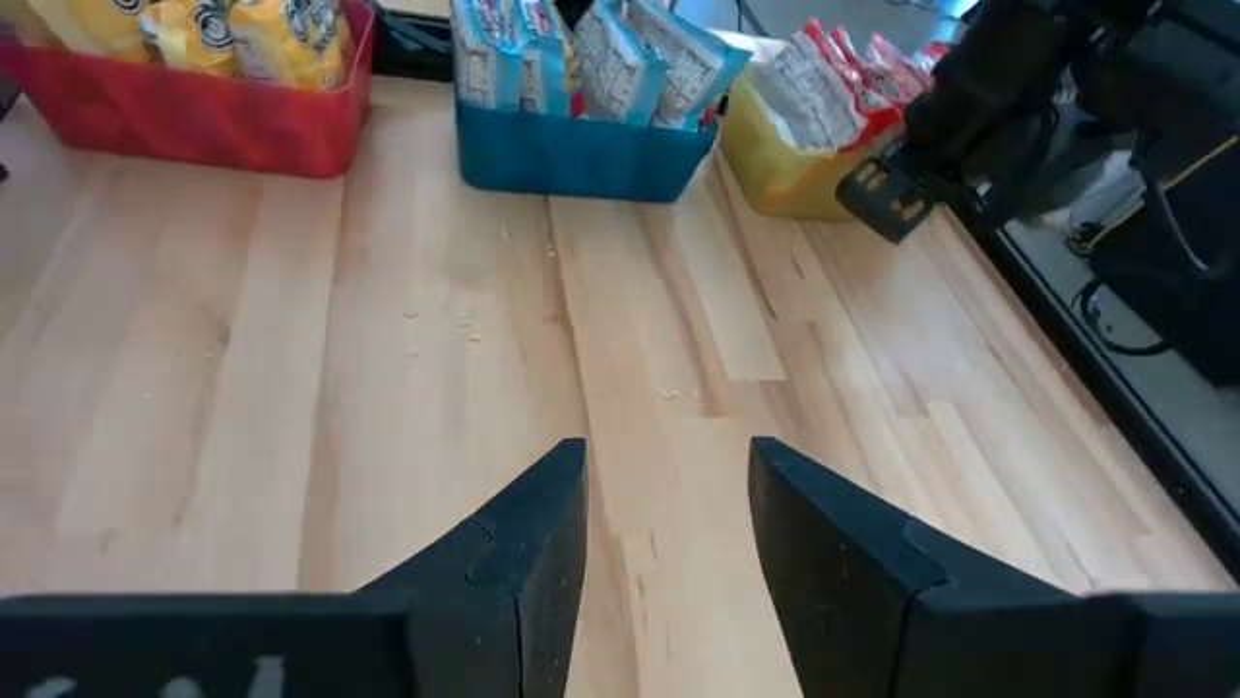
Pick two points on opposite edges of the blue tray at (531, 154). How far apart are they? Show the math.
Actual size ≈ 16.9 cm
Edges: (458, 144), (697, 167)
Size in pixels = √((697 - 458)² + (167 - 144)²) = 240 px
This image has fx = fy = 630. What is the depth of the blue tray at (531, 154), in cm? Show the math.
Depth = focal length · actual size / size in pixels = 630 · 16.9 / 240 = 44.4 cm
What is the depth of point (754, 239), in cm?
48.7
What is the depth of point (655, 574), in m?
0.30
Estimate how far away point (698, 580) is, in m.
0.30
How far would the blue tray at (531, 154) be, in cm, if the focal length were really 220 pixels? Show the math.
Depth = focal length · actual size / size in pixels = 220 · 16.9 / 240 = 15.5 cm
